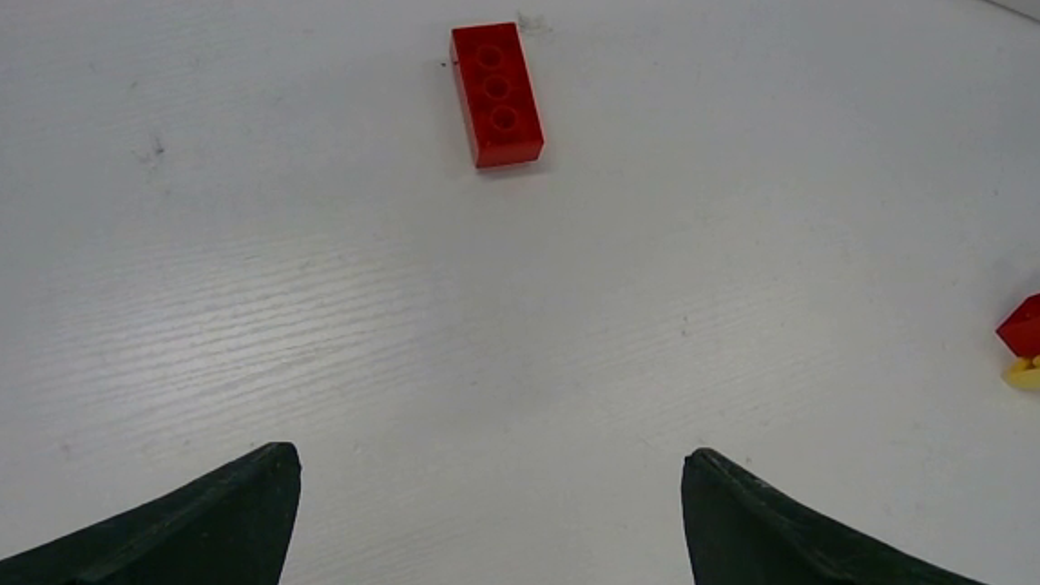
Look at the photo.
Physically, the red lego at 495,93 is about 6.7 centimetres in length.
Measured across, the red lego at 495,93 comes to 3.4 centimetres.
